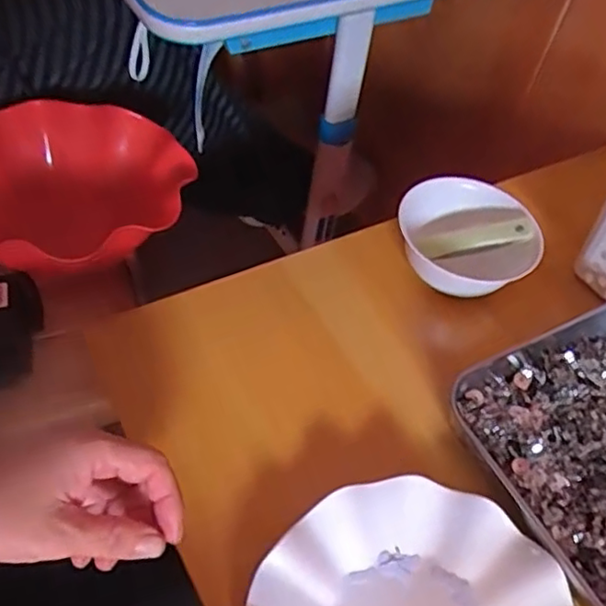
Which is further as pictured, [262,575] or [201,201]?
[201,201]

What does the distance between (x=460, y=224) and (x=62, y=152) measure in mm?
382

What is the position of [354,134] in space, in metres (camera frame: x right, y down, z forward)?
(0.070, -0.228, 0.862)

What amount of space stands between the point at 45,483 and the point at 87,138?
416 mm

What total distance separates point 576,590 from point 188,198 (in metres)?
0.61

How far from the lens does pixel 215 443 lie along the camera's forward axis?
496mm

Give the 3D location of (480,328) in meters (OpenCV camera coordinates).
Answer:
(0.146, 0.021, 0.516)

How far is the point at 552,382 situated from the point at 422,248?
15.3 centimetres

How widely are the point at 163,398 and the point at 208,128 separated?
0.42m

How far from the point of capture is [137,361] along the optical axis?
480 millimetres

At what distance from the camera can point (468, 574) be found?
0.38m

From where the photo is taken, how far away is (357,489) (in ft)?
1.26

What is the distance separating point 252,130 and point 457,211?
0.42m

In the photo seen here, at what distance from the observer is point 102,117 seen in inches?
24.27

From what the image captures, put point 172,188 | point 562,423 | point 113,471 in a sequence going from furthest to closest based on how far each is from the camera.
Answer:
1. point 172,188
2. point 562,423
3. point 113,471

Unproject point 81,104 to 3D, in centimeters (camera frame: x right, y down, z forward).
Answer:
(-21.8, -19.5, 62.3)

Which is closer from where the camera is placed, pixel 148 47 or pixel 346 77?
pixel 148 47

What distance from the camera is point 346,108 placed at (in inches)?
32.03

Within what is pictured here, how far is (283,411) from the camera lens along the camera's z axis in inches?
19.43

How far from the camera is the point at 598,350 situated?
1.582ft

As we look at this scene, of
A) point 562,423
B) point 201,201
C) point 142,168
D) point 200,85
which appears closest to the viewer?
point 562,423

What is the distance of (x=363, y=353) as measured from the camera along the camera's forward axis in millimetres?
495

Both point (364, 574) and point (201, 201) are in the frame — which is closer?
point (364, 574)
